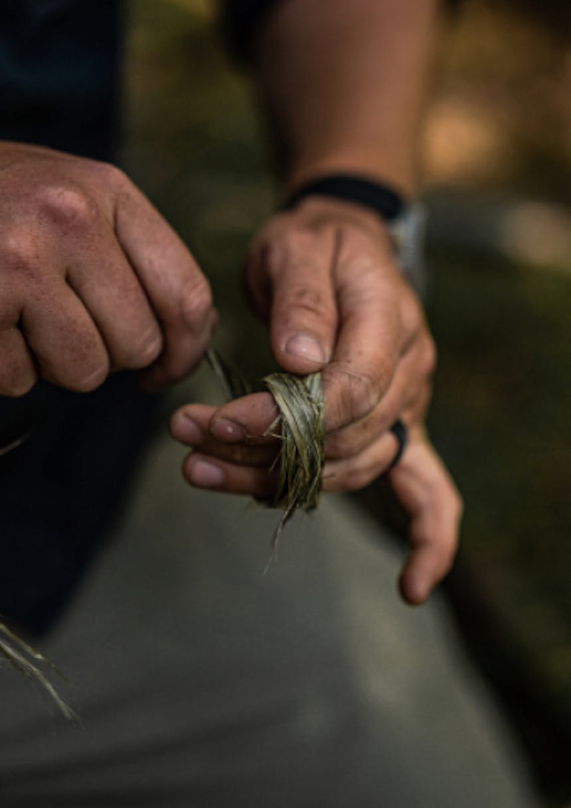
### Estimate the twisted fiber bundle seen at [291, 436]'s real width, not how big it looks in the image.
21 mm

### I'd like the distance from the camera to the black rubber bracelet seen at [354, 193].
591 mm

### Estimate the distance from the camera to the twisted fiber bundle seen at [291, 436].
436 mm

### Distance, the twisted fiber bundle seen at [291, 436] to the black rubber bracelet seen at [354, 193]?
193 mm

